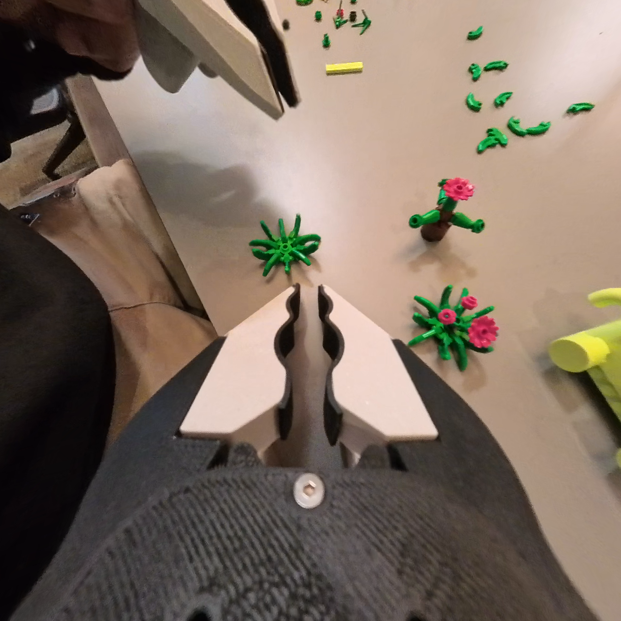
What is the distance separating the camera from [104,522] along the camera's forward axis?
0.05 m

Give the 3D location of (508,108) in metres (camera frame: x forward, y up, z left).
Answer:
(0.205, 0.159, -0.156)

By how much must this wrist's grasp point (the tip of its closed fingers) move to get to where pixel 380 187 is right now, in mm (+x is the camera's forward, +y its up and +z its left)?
(34, 74, -50)

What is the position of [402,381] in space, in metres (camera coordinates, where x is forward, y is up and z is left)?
(0.077, -0.021, -0.027)

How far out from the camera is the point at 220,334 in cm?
15.4

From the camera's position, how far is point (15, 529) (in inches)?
4.29

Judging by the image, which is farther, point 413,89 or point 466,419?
point 413,89

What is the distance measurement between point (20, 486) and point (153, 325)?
4.55 inches

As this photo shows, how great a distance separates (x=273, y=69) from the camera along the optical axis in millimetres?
125

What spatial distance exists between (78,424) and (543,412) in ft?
0.77

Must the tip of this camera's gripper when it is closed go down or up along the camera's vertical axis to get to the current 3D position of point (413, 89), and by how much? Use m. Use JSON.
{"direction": "up", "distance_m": 0.172}

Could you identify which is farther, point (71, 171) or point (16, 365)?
point (71, 171)

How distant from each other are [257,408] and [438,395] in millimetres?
50

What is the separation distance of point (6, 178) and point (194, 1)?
5.673 ft

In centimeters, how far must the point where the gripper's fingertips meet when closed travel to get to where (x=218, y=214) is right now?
9.1

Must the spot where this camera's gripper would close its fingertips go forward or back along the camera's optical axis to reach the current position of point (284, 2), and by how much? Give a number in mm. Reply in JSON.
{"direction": "forward", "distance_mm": 127}

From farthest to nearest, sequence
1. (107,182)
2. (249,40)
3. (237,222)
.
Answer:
(107,182) > (237,222) > (249,40)

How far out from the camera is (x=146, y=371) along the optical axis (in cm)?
19.3

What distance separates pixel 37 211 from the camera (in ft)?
0.81

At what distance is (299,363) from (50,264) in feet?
0.51

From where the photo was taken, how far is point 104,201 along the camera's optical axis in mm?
250

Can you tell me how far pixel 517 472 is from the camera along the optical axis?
0.399ft

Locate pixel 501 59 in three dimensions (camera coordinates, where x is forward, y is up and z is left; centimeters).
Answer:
(22.6, 21.8, -16.6)

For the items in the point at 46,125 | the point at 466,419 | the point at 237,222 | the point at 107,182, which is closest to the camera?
the point at 466,419

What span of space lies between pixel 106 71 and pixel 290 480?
0.831 feet

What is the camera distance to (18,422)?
0.11 metres

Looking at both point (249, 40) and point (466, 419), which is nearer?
point (466, 419)
